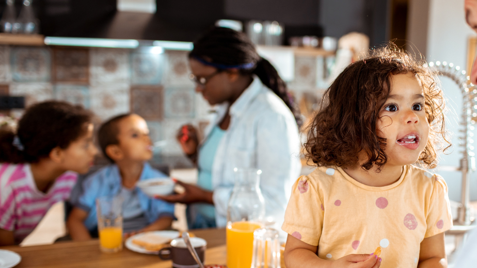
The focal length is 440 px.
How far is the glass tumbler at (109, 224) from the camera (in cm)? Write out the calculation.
Opposite edges: (109, 198), (113, 252)
Physical span ≈ 14.4 cm
Span in pixels = √((113 - 109)² + (252 - 198)²) = 54 px
Distance = focal length · physical span / span in pixels = 440 · 14.4 / 54 = 117.3 cm
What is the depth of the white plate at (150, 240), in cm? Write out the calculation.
Opposite edges: (126, 239), (178, 236)
Physical span ≈ 14.1 cm
Span in pixels = √((178 - 126)² + (239 - 236)²) = 52 px
Distance = focal length · physical span / span in pixels = 440 · 14.1 / 52 = 119.3 cm
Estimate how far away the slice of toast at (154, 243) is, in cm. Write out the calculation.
Opposite edges: (132, 239), (169, 244)
Physical span ≈ 9.8 cm
Span in pixels = √((169 - 132)² + (244 - 239)²) = 37 px
Distance = focal length · physical span / span in pixels = 440 · 9.8 / 37 = 116.5 cm
